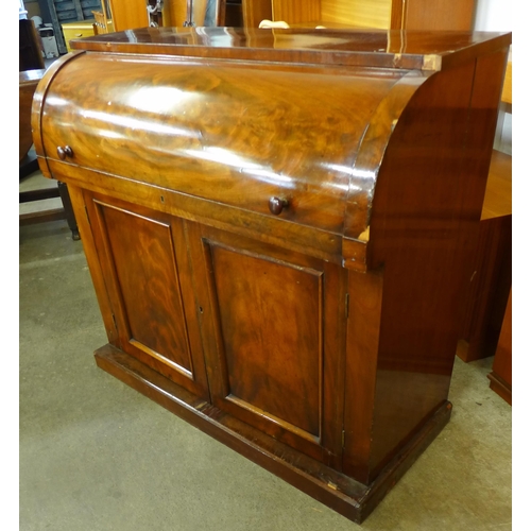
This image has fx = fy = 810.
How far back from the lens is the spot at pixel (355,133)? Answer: 175 cm
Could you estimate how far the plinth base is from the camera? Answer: 234 cm
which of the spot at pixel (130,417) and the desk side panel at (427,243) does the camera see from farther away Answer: The spot at pixel (130,417)
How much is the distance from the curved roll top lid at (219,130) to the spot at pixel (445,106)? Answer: 53 cm
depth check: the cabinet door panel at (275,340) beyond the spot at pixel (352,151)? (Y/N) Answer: Y
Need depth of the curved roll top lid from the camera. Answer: 194 cm
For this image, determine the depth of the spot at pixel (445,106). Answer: 184 cm
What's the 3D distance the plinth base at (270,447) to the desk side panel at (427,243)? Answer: 78 cm
